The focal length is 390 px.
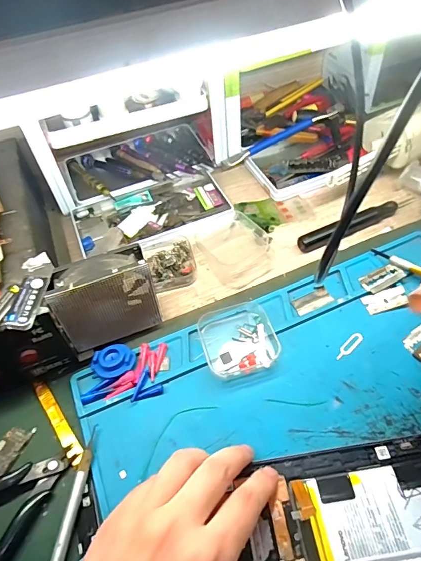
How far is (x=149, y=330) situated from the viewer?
0.365m

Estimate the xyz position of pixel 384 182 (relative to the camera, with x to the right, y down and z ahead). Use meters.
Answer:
(0.210, -0.118, 0.477)

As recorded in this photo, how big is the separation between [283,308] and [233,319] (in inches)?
1.92

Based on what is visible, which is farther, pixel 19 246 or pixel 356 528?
pixel 19 246

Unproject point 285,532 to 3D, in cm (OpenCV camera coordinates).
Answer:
(4.9, 16.4, 25.5)

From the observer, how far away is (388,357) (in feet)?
1.091

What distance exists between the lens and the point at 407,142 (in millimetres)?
434

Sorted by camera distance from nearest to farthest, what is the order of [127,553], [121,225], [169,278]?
1. [127,553]
2. [169,278]
3. [121,225]

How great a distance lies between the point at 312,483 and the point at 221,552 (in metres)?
0.100

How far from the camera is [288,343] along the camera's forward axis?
0.345 m

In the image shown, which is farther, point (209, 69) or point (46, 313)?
point (209, 69)

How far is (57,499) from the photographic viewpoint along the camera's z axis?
28.4 centimetres

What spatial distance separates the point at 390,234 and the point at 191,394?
272 millimetres

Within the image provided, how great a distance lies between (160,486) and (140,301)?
174 mm

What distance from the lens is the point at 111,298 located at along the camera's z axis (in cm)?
31.4

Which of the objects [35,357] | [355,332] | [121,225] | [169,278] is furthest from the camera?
[121,225]

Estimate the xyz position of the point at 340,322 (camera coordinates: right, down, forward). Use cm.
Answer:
(11.8, 3.8, 35.7)

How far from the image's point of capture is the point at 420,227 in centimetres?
42.1

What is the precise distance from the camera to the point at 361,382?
0.322 meters

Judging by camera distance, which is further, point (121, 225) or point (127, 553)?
point (121, 225)

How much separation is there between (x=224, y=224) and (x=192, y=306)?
10.4 cm

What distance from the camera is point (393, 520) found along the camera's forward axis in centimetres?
25.5
